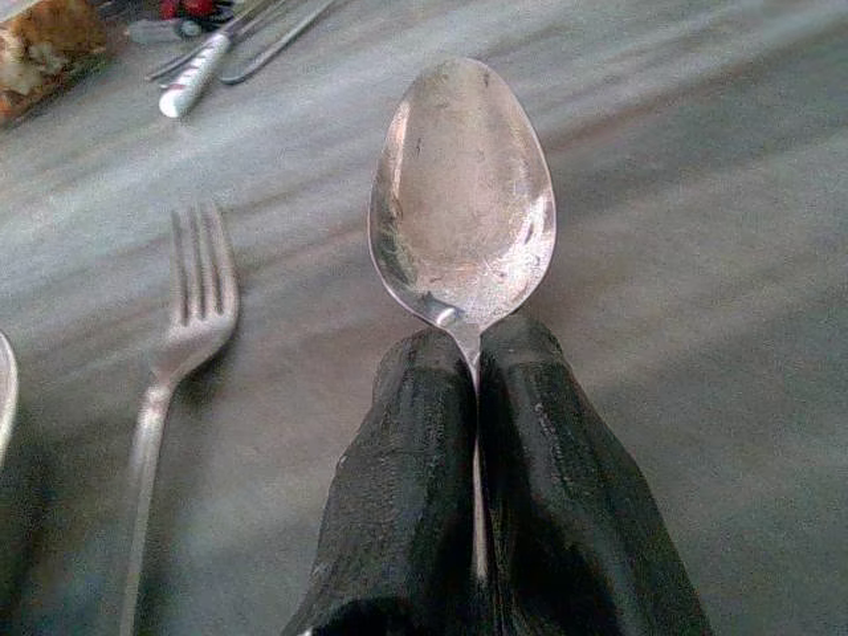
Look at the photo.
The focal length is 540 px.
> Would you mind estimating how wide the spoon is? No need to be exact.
Close to 4 centimeters.
